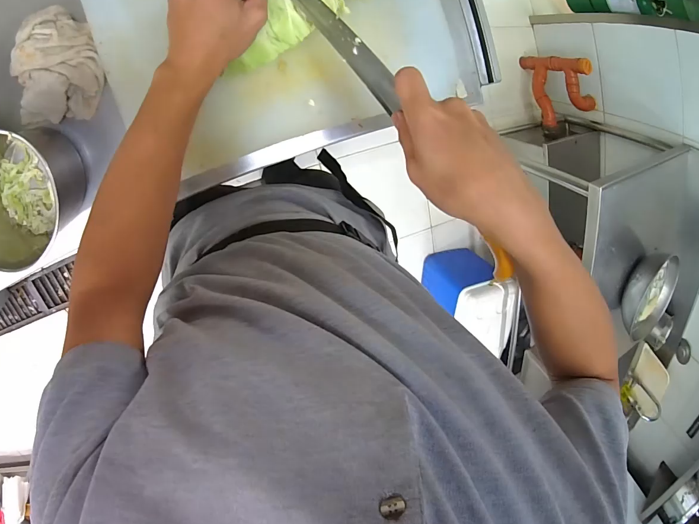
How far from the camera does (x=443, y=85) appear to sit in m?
0.41

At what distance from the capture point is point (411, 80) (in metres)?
0.23

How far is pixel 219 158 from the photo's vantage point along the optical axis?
1.171 ft

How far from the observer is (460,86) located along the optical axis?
1.423 feet

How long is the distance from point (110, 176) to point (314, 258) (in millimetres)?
188

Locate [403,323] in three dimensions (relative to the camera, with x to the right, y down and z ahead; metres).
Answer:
(0.038, 0.042, 0.247)

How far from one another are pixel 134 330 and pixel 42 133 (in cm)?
28.5

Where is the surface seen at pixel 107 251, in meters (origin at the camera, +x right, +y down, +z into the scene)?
(-0.182, -0.009, 0.232)

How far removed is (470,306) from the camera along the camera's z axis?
4.488 ft

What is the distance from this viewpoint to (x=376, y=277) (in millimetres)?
310

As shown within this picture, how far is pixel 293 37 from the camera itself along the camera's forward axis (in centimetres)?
28.5

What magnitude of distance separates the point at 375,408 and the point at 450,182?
14.6 centimetres

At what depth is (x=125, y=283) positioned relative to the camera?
24.1 centimetres

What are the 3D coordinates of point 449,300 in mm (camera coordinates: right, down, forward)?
(397, 149, 1398)

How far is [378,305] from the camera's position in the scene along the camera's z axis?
26.7 cm
